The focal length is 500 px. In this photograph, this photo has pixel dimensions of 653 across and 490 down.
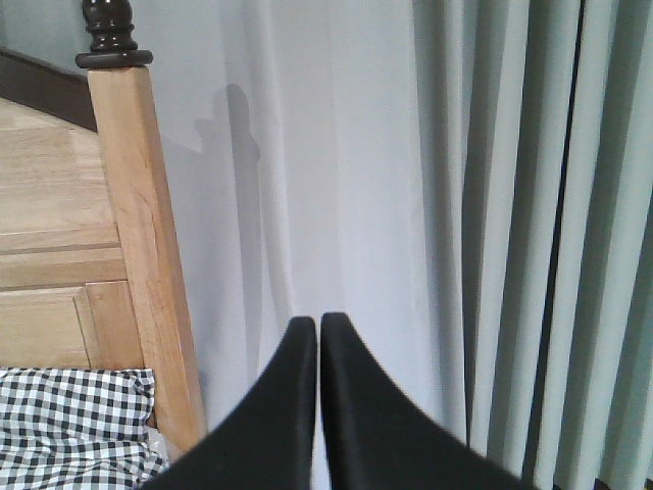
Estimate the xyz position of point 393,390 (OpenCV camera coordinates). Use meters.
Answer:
(0.013, 0.028, 0.085)

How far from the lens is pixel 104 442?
0.72 metres

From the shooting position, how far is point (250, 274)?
2.845 feet

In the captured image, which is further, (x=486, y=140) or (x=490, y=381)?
(x=490, y=381)

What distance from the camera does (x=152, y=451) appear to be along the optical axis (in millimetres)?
747

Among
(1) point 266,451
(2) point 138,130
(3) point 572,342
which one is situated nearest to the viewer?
(1) point 266,451

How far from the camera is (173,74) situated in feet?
2.58

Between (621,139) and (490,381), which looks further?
(490,381)

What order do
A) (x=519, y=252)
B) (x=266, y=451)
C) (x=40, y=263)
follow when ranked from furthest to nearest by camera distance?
(x=519, y=252) > (x=40, y=263) > (x=266, y=451)

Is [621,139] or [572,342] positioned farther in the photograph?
[572,342]

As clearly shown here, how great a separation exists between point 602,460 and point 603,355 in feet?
1.15

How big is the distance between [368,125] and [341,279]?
25.7 centimetres

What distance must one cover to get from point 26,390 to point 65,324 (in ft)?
0.34

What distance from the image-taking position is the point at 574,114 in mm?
847

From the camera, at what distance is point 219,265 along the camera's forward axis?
86.6 cm

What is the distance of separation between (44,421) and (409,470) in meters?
0.81

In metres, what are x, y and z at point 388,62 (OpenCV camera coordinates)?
(0.107, -0.241, 0.760)

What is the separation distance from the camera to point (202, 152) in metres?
0.82

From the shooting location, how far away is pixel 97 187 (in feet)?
2.28

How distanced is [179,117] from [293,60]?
0.21m

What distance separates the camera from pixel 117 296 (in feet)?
2.44

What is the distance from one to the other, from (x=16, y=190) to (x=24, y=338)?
22.9 cm

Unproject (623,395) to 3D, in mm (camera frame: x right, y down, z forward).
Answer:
(656, 368, 1092)
